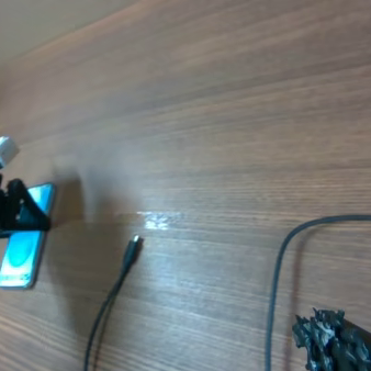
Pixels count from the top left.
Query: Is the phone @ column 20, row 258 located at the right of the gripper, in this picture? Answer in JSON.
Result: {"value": false}
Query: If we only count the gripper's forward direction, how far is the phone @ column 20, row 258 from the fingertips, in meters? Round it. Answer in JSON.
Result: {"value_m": 0.32}
